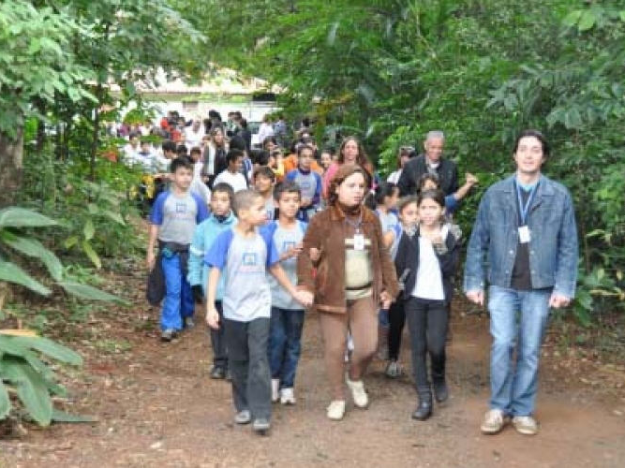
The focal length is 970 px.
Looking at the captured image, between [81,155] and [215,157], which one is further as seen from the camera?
[215,157]

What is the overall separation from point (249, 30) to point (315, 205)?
831 centimetres

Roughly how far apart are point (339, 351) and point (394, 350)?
51.3 inches

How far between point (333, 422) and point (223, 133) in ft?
37.4

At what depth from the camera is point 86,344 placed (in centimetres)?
870

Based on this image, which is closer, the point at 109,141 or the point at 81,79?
the point at 81,79

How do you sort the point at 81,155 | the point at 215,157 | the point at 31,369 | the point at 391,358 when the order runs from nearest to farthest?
1. the point at 31,369
2. the point at 391,358
3. the point at 81,155
4. the point at 215,157

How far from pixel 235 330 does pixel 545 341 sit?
3905 millimetres

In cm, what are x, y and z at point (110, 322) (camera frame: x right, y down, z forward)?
(-204, 89, 980)

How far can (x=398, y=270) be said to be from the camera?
697 centimetres

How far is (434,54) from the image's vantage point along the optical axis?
37.8 ft

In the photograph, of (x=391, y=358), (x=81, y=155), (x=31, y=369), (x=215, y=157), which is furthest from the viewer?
(x=215, y=157)

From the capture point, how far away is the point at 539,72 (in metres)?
7.07

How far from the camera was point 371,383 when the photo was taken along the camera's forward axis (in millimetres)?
7732

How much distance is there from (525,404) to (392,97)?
25.9 feet

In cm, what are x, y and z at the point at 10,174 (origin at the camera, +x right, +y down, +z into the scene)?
(-286, -56, 920)

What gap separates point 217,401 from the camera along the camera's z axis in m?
7.23

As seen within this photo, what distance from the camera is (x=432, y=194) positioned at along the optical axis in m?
6.89

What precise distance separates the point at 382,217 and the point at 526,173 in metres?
2.48

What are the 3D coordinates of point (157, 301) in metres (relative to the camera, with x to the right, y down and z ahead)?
(-1.48, 0.65, 9.33)

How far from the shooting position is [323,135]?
1571 centimetres

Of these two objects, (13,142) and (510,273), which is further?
(13,142)

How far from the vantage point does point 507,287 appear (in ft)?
20.5
